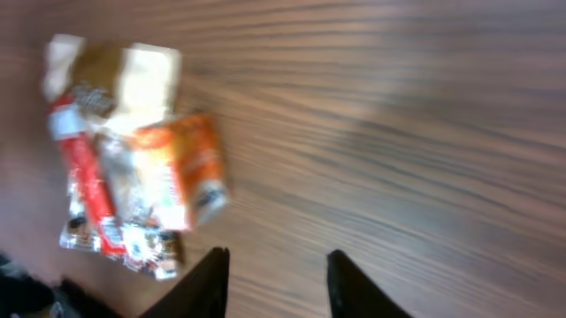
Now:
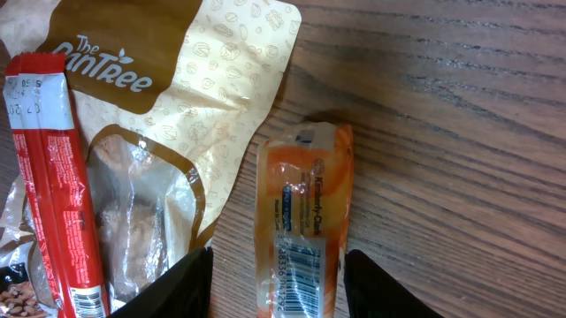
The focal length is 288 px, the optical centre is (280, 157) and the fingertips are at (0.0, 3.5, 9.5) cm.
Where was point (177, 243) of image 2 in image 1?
[141, 188]
